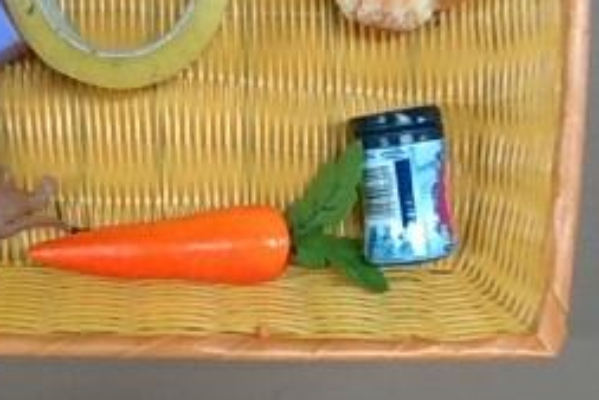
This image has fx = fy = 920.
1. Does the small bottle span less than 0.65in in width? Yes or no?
no
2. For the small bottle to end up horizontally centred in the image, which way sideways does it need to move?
left
